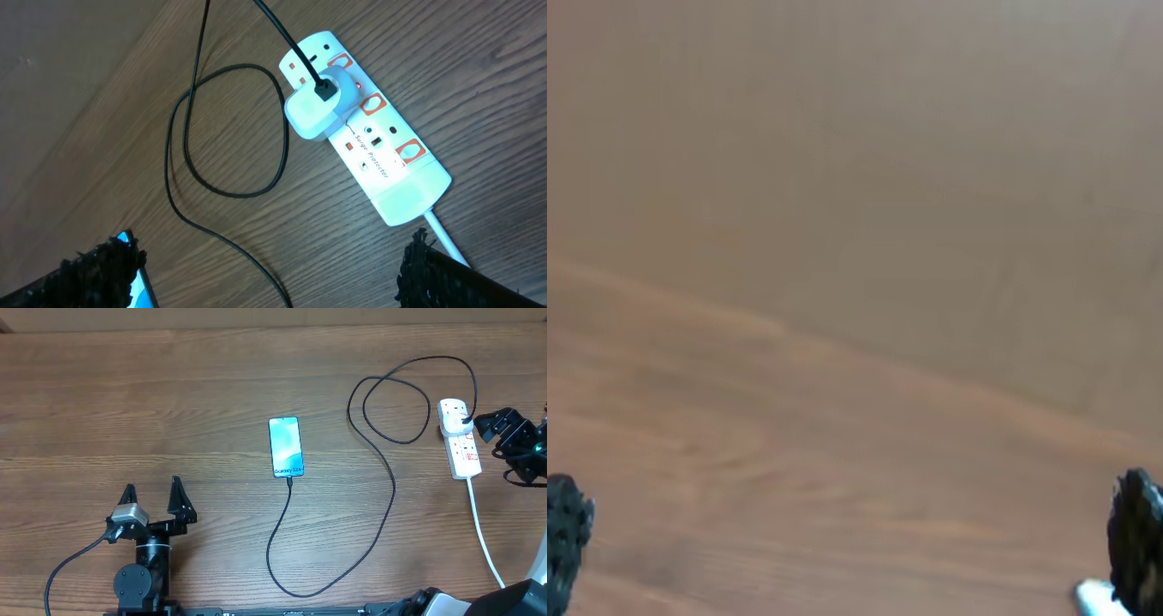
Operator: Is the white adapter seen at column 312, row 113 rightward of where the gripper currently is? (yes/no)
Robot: yes
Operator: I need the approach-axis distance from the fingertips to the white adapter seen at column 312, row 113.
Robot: 0.170 m in the pointing direction.
